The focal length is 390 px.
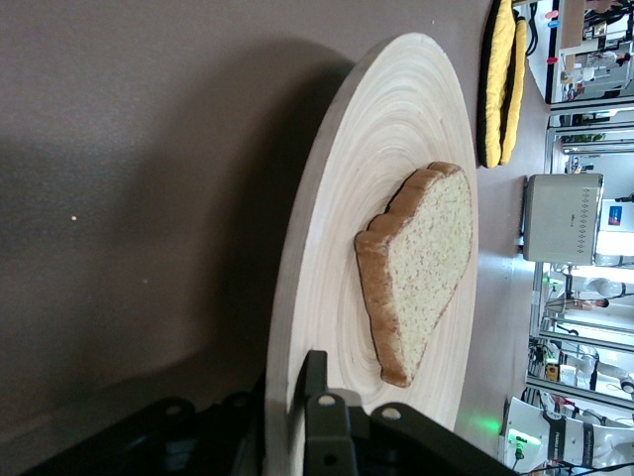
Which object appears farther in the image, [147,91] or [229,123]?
[229,123]

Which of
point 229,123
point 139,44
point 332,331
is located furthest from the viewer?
point 332,331

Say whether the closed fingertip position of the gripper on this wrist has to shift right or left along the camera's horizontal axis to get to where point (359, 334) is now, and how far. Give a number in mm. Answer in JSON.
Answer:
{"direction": "right", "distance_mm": 33}

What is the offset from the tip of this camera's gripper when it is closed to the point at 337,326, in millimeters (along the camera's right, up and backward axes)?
(19, 18, -38)

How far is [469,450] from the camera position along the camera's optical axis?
9.4 centimetres

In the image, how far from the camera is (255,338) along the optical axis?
0.178 metres

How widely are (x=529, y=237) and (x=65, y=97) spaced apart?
117.5 centimetres

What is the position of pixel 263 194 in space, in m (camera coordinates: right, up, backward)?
(-0.026, 0.022, -0.175)

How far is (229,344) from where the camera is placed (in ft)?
0.540

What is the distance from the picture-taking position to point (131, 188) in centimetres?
12.3

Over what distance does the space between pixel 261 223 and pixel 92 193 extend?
0.244ft

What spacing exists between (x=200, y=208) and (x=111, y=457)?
8.5cm

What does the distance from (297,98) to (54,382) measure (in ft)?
0.501

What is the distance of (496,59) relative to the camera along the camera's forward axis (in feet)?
1.679

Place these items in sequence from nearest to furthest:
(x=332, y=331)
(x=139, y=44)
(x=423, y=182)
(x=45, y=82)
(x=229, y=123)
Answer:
(x=45, y=82)
(x=139, y=44)
(x=229, y=123)
(x=332, y=331)
(x=423, y=182)

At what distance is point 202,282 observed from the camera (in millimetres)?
150

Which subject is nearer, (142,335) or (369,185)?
(142,335)

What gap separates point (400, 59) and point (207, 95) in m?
0.101

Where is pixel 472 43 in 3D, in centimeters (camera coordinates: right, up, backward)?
(18.7, 24.5, -46.9)

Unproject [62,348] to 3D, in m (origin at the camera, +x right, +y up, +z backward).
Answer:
(-0.074, -0.031, -0.110)

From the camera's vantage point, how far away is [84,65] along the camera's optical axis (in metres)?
0.109

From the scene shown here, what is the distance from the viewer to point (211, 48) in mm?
145

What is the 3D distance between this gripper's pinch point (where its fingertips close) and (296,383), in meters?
0.044

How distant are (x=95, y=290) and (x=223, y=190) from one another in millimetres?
60

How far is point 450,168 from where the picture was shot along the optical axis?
27.0 centimetres

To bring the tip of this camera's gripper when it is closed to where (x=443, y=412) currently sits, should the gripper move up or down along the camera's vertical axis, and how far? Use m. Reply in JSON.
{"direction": "down", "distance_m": 0.089}

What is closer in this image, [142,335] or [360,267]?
[142,335]
